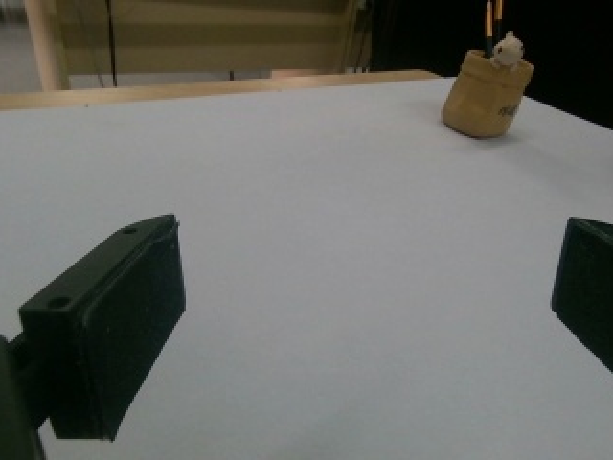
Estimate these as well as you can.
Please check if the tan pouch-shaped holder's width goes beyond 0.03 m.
Yes
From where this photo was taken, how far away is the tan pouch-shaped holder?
0.435 m
